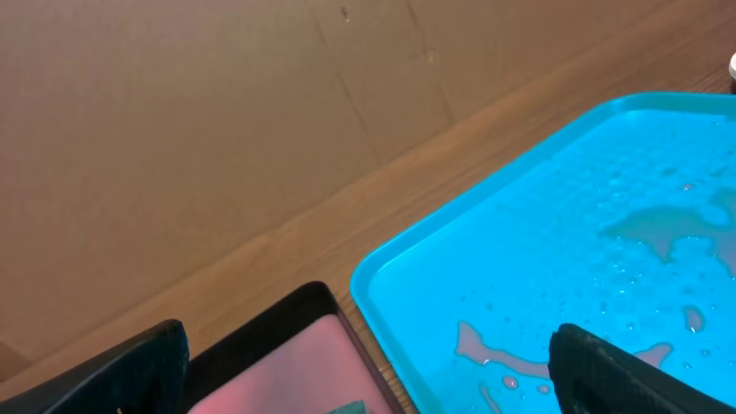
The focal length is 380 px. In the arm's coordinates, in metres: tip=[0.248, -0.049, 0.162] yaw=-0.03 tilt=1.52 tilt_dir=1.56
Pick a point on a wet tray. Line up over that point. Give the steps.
Wet tray: at (552, 207)
Where the gripper would land: below the picture
Error right in the picture ≈ 0.122 m
Error up in the picture ≈ 0.250 m
Picture right, in the arm's axes = (cos(yaw), sin(yaw)) = (cos(-0.03), sin(-0.03)) = (1.000, -0.030)
Picture up, in the arm's axes = (-sin(yaw), cos(yaw)) = (0.030, 1.000)
Move = error right × picture right + error up × picture up = 0.122 × (1.000, -0.030) + 0.250 × (0.030, 1.000) = (0.130, 0.246) m
New position = tip + move = (0.248, -0.049) + (0.130, 0.246) = (0.378, 0.197) m
Distance to move = √(0.130² + 0.246²) = 0.278 m
Lined up already (within 0.02 m)? 0.278 ≥ 0.02, so no
